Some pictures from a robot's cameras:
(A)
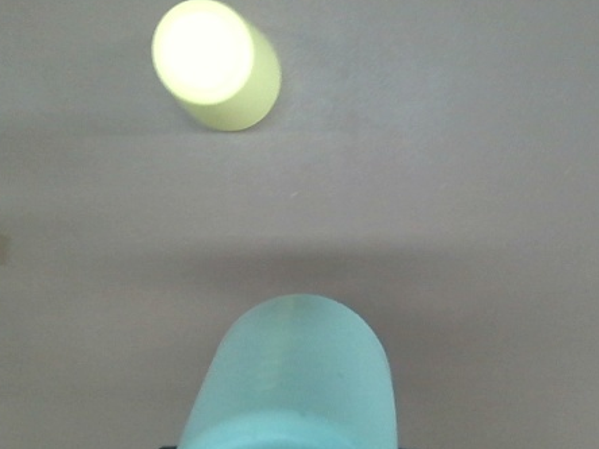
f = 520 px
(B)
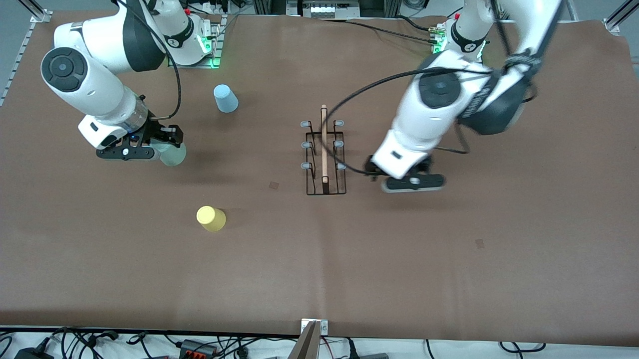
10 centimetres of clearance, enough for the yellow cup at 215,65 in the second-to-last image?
yep
